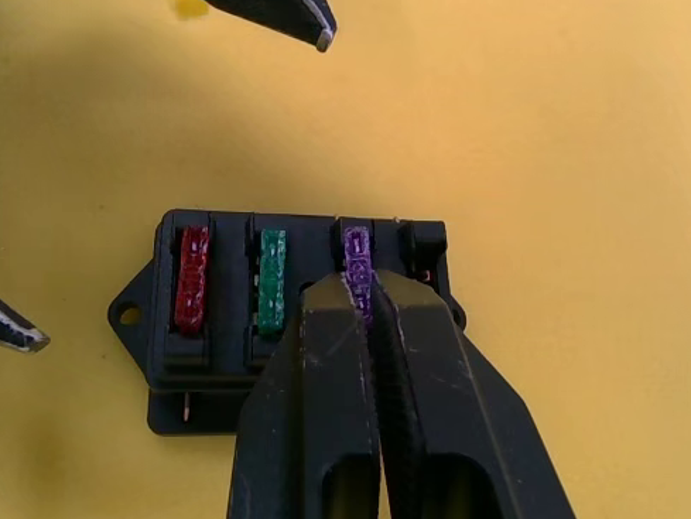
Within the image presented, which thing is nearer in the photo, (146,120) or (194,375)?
(194,375)

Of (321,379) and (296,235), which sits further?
(296,235)

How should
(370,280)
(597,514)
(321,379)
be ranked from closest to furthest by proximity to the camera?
1. (321,379)
2. (370,280)
3. (597,514)

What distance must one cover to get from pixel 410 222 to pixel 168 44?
0.276ft

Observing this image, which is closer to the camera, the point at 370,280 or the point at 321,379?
the point at 321,379

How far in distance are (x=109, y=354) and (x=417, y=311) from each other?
0.08 meters

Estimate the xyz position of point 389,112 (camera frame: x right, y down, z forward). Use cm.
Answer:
(1.3, -4.3, 16.2)

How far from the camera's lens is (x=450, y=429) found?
0.207 feet

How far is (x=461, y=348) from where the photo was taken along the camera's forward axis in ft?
0.24

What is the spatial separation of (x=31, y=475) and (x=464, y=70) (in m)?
0.16

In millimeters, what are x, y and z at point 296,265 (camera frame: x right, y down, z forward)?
(-11, 1, 124)

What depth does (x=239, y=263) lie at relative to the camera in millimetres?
123

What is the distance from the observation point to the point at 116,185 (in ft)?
0.44

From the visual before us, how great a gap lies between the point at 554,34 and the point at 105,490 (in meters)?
0.19

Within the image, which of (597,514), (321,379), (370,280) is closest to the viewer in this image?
(321,379)

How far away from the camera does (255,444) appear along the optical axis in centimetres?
6.3

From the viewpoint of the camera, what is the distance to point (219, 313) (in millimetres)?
118

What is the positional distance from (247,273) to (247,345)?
1.6 cm

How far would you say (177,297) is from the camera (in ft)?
0.37

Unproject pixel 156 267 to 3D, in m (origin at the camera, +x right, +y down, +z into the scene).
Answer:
(-0.041, 0.002, 0.119)

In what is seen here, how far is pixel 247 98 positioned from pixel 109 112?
1.44 inches

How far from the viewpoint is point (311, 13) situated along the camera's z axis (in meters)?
0.11

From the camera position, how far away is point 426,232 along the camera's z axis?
0.12 meters
